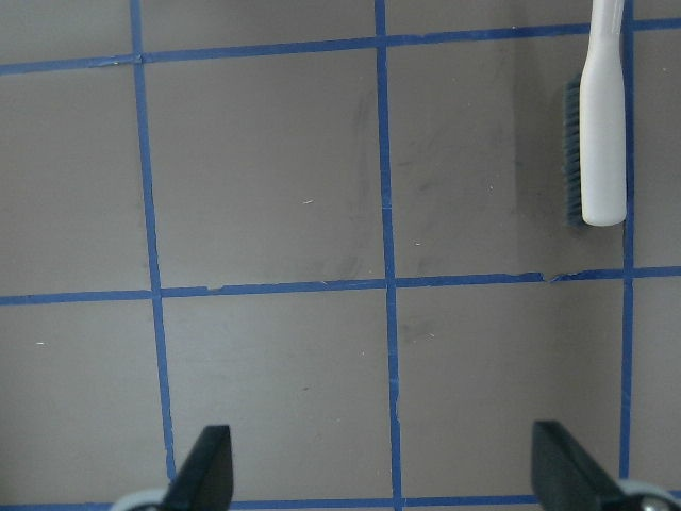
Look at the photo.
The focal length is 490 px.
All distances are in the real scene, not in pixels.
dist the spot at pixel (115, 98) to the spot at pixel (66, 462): 39.9 cm
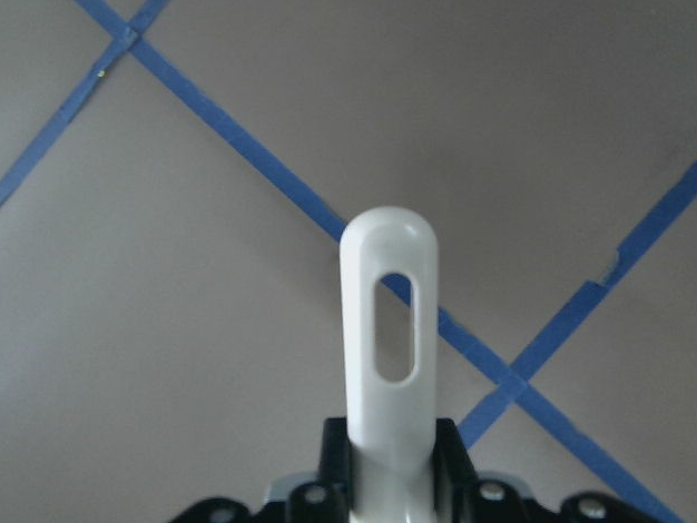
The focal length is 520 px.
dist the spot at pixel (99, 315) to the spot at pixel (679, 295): 25.8 cm
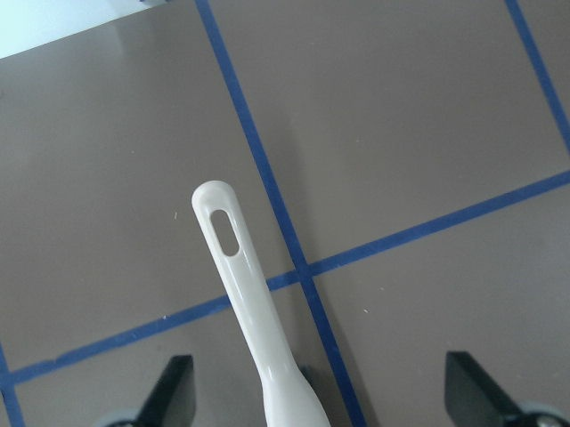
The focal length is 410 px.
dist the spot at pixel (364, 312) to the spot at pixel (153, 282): 16.0 cm
